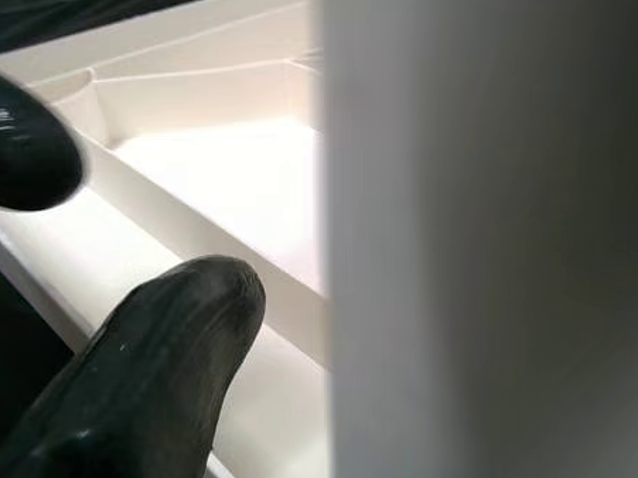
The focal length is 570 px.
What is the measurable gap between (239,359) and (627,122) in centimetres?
6.2

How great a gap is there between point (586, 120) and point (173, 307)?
0.055 m

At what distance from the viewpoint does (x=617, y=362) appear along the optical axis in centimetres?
7.6

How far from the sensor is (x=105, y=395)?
0.064 meters

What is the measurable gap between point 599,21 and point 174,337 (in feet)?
0.201

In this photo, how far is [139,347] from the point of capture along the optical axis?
0.069m

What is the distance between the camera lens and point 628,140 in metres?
0.061

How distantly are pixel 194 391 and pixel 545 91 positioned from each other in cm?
5.5

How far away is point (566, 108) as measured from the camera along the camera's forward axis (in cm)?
6.3

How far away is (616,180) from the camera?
0.063m

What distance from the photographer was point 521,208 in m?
0.070

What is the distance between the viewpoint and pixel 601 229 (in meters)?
0.067

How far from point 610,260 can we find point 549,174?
1.4 cm

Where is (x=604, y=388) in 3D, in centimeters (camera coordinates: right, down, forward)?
(3.9, 2.0, 7.5)

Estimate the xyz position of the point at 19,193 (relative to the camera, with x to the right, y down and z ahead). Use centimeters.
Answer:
(-4.8, -0.8, 9.7)

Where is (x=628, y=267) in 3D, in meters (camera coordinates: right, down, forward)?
(0.039, 0.004, 0.070)

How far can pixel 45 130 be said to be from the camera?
0.096m
